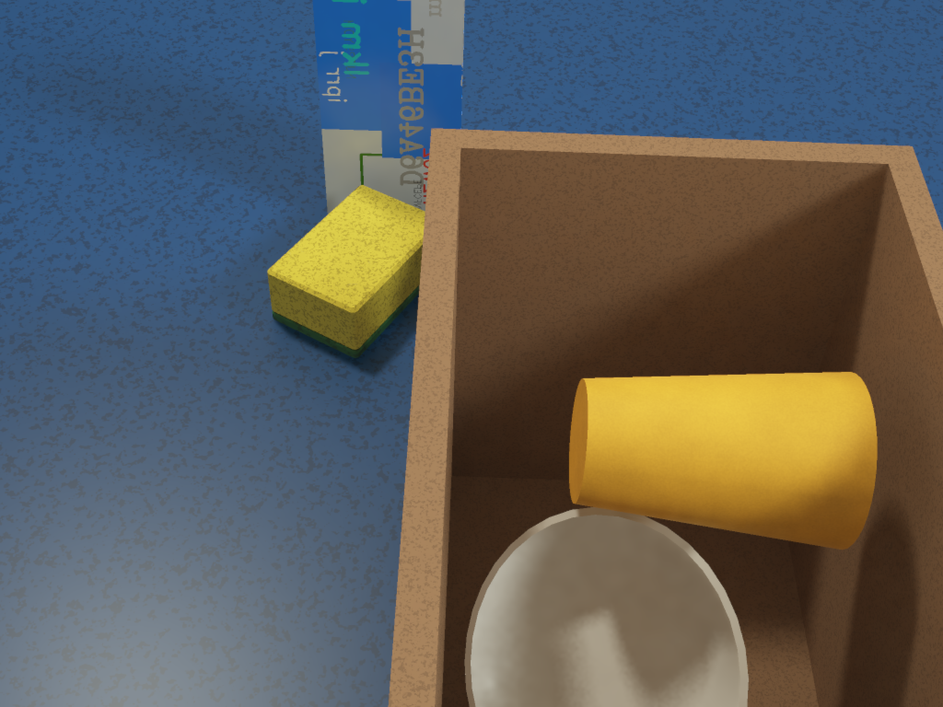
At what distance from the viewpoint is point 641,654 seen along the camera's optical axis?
0.49 m

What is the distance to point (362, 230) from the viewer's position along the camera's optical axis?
2.449ft

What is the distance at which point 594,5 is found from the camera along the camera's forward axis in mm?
1002

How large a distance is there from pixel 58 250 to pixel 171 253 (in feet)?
0.23

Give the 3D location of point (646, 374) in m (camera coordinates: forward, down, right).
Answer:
(0.607, 0.010, 0.085)

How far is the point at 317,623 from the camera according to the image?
0.61 meters

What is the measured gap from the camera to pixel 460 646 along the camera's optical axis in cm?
59.8

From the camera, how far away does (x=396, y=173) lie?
2.581ft

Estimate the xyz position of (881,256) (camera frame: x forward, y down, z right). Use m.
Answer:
(0.516, -0.040, 0.169)

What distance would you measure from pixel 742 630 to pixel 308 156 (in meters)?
0.44

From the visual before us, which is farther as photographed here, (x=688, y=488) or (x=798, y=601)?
(x=798, y=601)

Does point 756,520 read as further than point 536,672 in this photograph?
No

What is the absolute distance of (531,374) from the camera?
0.61 meters

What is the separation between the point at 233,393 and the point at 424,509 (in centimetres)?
34.5

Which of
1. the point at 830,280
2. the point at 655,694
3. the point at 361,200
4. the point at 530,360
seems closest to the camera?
the point at 655,694

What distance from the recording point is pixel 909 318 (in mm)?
481

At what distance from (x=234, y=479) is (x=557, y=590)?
0.23m
